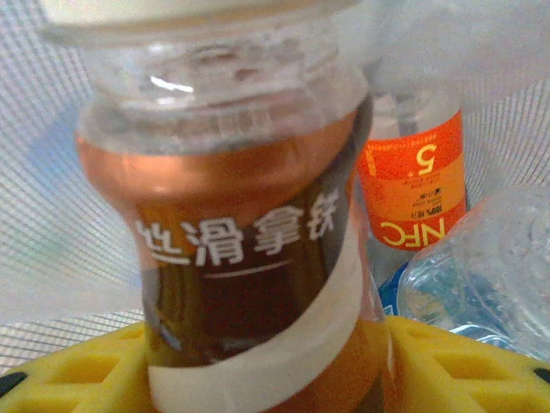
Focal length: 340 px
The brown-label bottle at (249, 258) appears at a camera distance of 5.5 centimetres.
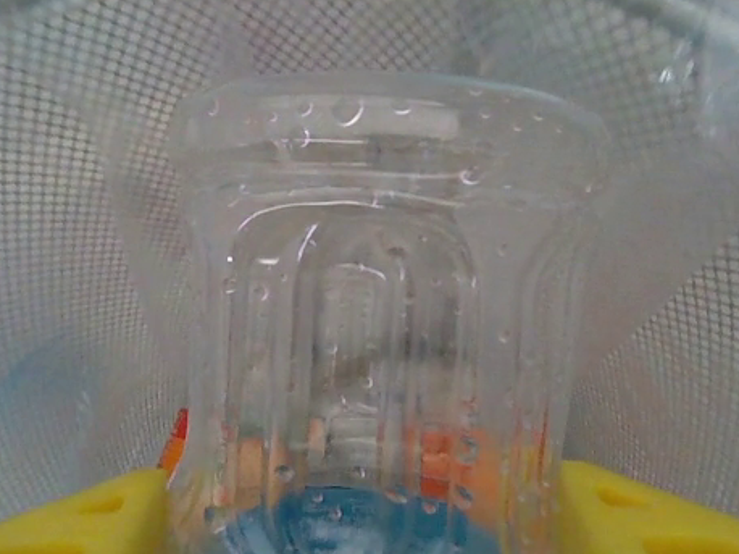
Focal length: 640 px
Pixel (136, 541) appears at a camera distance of 7.5 centimetres.
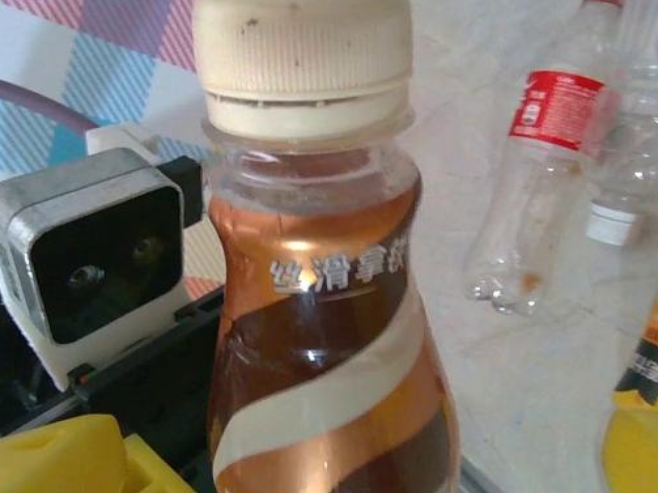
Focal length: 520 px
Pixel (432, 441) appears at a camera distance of 10.0 centimetres.
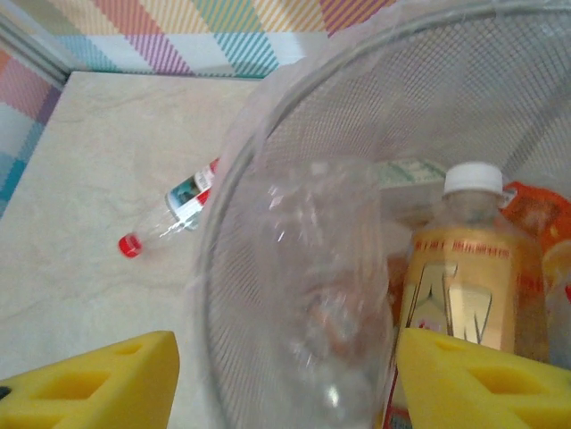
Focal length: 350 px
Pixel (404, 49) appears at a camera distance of 17.7 centimetres.
